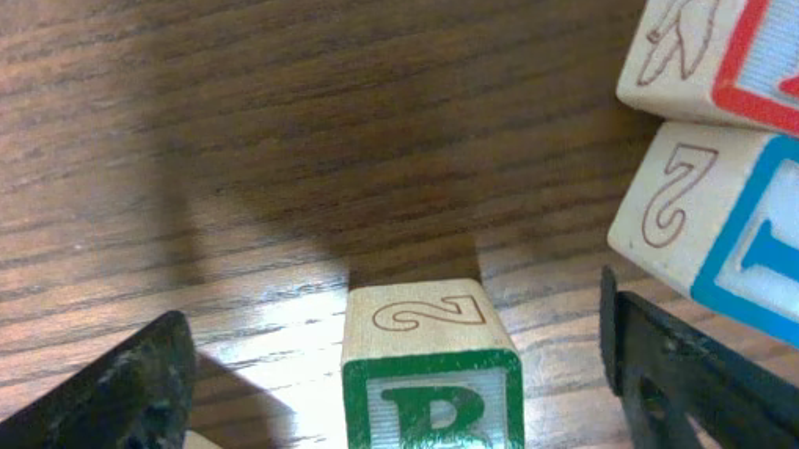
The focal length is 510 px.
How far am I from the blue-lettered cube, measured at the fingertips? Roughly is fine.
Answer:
approx. 3 in
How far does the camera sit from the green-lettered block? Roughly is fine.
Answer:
approx. 3 in
